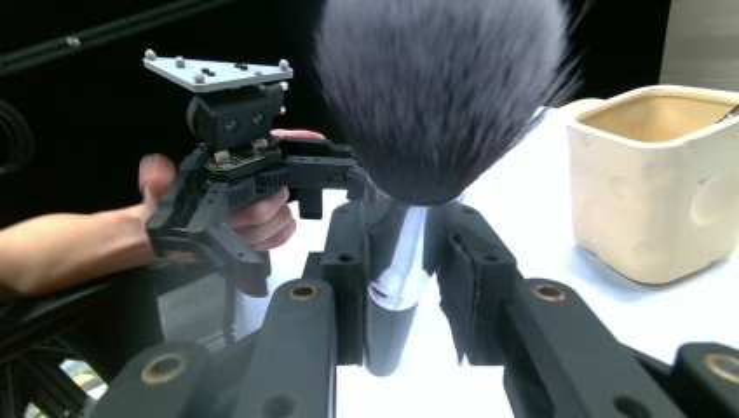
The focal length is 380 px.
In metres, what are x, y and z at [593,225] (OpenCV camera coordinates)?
(0.162, 0.012, 0.271)

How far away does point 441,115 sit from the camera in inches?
2.41

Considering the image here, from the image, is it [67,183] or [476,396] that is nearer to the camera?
[476,396]

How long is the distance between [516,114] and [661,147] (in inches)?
7.68

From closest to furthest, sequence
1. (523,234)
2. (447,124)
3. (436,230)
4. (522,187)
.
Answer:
(447,124)
(436,230)
(523,234)
(522,187)

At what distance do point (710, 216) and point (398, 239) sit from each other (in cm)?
24.7

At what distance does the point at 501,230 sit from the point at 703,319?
0.518 feet

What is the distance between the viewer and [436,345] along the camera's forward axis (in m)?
0.267

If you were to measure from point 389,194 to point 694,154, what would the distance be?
0.218 meters

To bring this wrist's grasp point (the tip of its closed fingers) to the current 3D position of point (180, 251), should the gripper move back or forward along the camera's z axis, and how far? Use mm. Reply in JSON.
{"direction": "forward", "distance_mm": 80}

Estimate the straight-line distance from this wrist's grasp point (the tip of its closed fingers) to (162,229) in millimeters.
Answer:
136

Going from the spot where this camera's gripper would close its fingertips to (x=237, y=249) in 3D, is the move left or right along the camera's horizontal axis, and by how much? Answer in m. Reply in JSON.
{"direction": "left", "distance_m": 0.069}

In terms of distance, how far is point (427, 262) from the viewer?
88 millimetres

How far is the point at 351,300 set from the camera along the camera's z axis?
0.248 ft

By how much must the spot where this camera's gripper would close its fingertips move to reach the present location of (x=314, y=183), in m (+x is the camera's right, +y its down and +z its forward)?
(-0.045, -0.023, 0.143)

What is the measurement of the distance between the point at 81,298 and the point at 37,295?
0.049m

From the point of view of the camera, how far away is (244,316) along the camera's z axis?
13.99 inches

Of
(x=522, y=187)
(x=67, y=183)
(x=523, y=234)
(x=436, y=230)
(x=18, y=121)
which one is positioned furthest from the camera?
(x=67, y=183)

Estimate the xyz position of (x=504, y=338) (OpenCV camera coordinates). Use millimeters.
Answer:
(27, 26, 74)

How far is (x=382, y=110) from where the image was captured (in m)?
0.063

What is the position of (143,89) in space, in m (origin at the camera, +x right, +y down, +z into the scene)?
(-0.513, -0.271, 0.858)

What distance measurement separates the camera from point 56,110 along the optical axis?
0.820m

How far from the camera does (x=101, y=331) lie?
1.267ft

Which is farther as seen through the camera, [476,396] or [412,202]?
[476,396]

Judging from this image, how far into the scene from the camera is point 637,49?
3.652 feet

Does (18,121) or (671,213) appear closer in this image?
(671,213)

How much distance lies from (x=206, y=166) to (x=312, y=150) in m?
0.071
